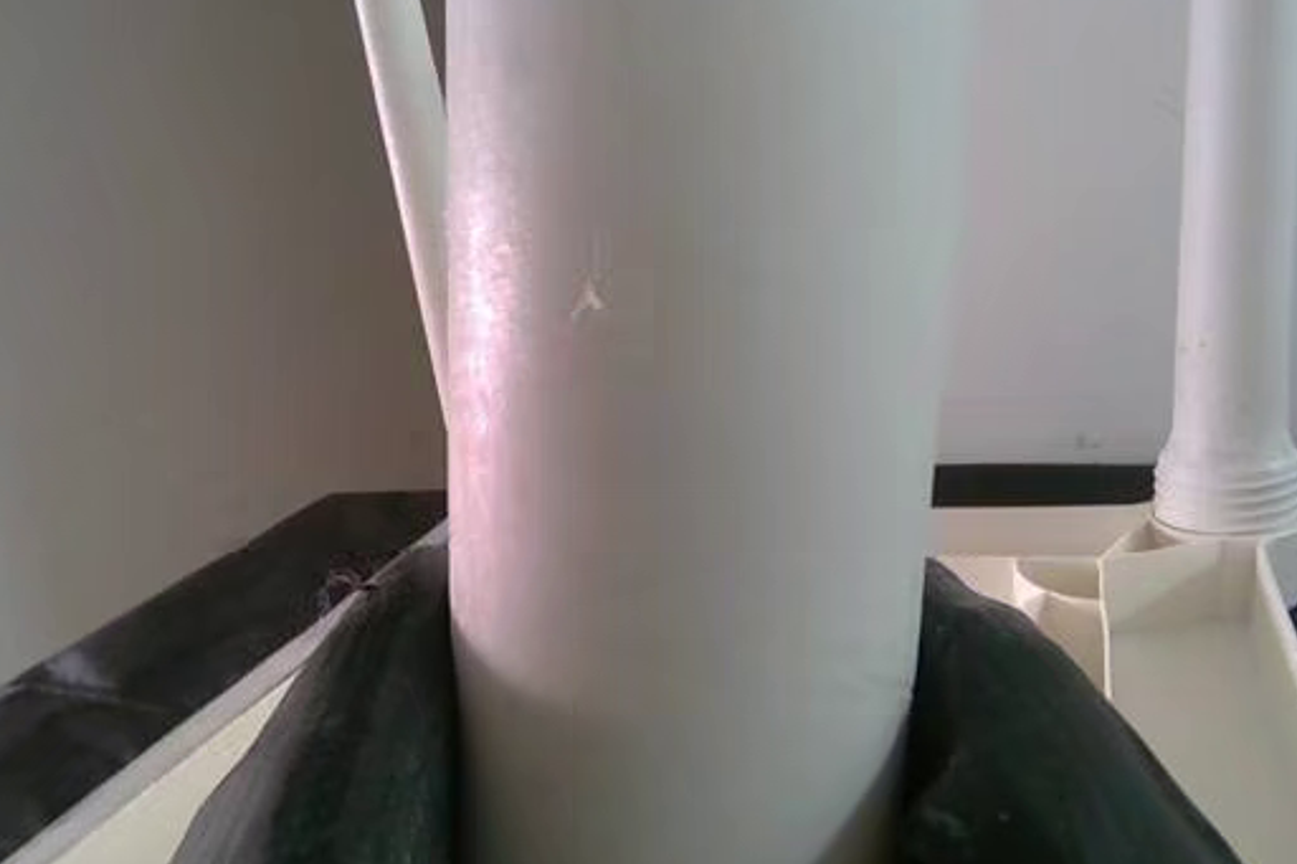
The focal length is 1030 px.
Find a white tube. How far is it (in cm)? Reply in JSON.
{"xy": [710, 105], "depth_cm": 6.0}
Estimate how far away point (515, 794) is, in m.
0.071
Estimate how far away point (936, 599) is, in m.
0.078
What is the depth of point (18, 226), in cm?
83.2
